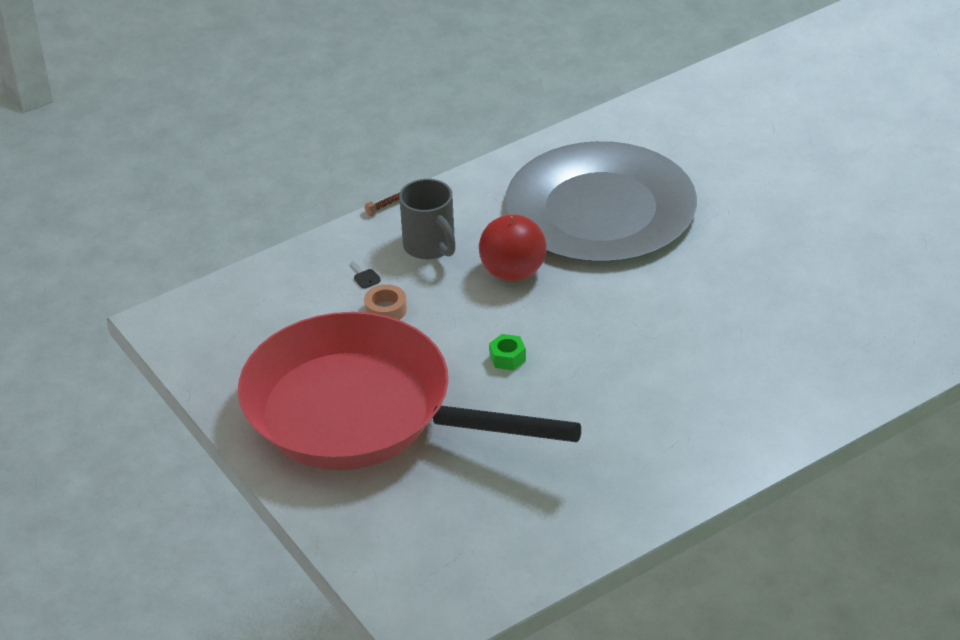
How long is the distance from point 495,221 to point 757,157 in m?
0.405

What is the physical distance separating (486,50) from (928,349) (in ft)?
6.199

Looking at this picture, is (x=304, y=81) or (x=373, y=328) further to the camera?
(x=304, y=81)

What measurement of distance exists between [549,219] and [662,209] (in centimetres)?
14.4

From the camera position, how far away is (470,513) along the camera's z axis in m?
2.313

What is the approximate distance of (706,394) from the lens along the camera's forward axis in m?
2.441

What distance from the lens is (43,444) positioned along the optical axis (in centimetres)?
342.1

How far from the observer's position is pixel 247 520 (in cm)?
328.1

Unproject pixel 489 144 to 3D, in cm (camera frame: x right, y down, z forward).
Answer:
(1.8, -32.9, 398.1)

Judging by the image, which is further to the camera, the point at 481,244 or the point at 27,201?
the point at 27,201

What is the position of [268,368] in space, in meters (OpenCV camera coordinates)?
(-0.246, 0.056, 2.465)

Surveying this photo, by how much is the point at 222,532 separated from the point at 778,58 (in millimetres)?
1112

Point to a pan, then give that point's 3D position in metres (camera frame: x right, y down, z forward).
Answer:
(360, 392), at (-0.138, 0.084, 2.456)

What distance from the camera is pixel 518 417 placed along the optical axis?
233.3 centimetres

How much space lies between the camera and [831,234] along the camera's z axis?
2.648m

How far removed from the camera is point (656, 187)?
2719 mm

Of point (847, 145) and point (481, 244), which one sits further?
point (847, 145)

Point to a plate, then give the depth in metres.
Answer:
(603, 199), 2.709 metres

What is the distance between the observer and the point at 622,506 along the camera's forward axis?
2.314 m
